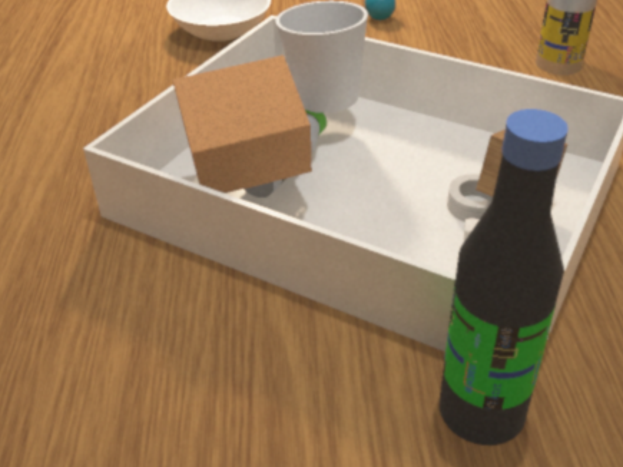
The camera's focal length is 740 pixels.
[INFO] the bowl at column 219, row 9 range from camera (millimeters): 993
[INFO] more distant: the bottle at column 567, row 16 or the cup at column 324, row 55: bottle
[INFO] the ball at column 380, row 3 distance from viewpoint (millimeters): 950
